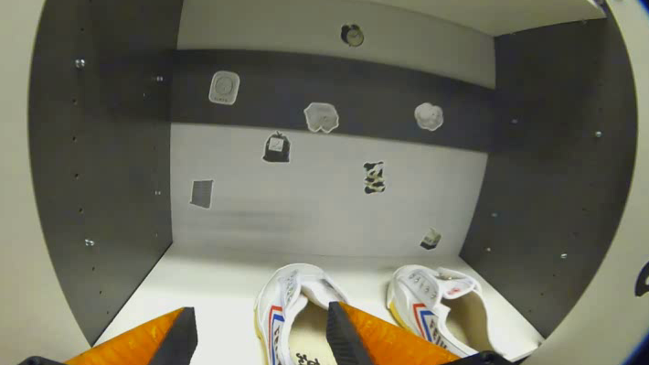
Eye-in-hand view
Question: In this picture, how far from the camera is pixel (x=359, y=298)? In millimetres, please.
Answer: 359 millimetres.

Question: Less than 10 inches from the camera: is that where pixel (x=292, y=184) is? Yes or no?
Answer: No.

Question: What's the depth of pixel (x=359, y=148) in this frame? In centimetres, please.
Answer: 42.0 centimetres.

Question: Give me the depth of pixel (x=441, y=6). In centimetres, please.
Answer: 33.6 centimetres.

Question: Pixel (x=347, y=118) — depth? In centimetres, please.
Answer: 40.3 centimetres.

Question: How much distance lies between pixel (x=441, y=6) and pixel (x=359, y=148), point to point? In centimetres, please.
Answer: 28.3 centimetres.

